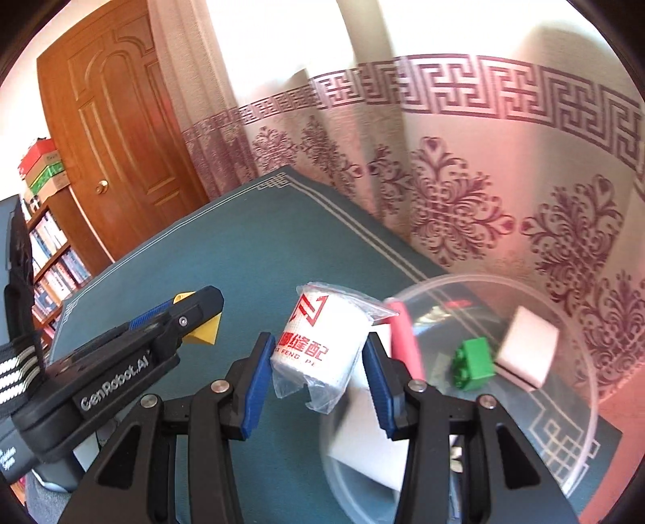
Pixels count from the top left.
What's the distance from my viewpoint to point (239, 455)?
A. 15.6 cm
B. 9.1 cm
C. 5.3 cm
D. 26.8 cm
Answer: A
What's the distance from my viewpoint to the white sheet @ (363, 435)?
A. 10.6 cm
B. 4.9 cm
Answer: A
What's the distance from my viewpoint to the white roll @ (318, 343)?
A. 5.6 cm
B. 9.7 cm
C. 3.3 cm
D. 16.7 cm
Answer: B
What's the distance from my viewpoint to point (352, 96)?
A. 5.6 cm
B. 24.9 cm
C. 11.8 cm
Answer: B
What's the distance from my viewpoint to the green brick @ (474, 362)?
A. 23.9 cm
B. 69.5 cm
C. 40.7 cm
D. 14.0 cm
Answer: D
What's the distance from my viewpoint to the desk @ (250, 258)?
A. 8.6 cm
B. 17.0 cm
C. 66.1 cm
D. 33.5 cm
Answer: D
